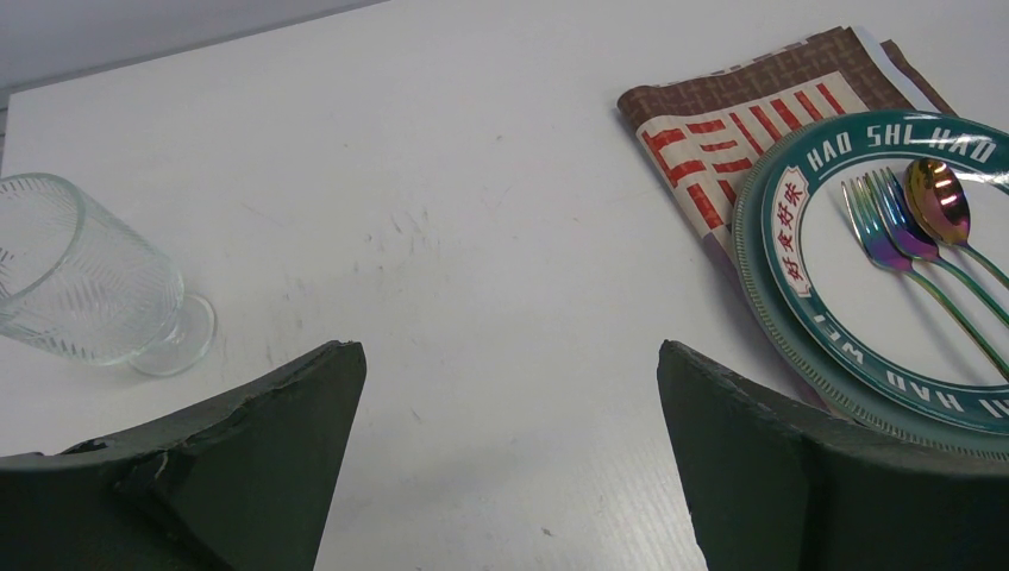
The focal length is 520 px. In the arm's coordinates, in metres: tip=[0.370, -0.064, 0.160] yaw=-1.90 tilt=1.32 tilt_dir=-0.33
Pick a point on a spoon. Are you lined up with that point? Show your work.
Spoon: pixel (933, 190)
Spot straight below the gripper: (514, 438)
Offset right in the image ≈ 0.241 m
Offset up in the image ≈ 0.131 m
Image right, in the arm's axes = (cos(yaw), sin(yaw)) = (cos(-1.90), sin(-1.90)) = (-0.323, -0.946)
Image up, in the arm's axes = (-sin(yaw), cos(yaw)) = (0.946, -0.323)
Move = offset right × image right + offset up × image up = 0.241 × (-0.323, -0.946) + 0.131 × (0.946, -0.323) = (0.046, -0.270) m
Goal = tip + move = (0.370, -0.064) + (0.046, -0.270) = (0.416, -0.334) m
Length of the move = √(0.046² + (-0.270)²) = 0.274 m
Lined up (within 0.02 m)? 0.274 ≥ 0.02, so no
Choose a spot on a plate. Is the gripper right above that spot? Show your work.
Plate: pixel (843, 312)
Spot straight below the gripper: (514, 438)
Offset right in the image ≈ 0.179 m
Offset up in the image ≈ 0.062 m
Image right, in the arm's axes = (cos(yaw), sin(yaw)) = (cos(-1.90), sin(-1.90)) = (-0.323, -0.946)
Image up, in the arm's axes = (-sin(yaw), cos(yaw)) = (0.946, -0.323)
Move = offset right × image right + offset up × image up = 0.179 × (-0.323, -0.946) + 0.062 × (0.946, -0.323) = (0.001, -0.189) m
Goal = tip + move = (0.370, -0.064) + (0.001, -0.189) = (0.371, -0.253) m
Length of the move = √(0.001² + (-0.189)²) = 0.189 m
Lined up (within 0.02 m)? 0.189 ≥ 0.02, so no
